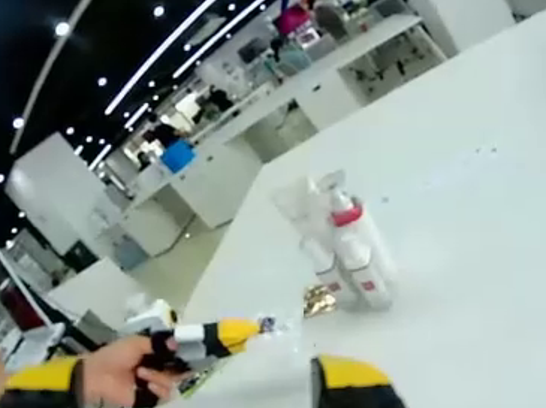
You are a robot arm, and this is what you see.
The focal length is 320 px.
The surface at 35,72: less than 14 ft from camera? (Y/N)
Y

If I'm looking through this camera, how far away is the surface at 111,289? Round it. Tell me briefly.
Estimated at 6 ft.

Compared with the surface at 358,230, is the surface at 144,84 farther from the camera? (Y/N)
Y

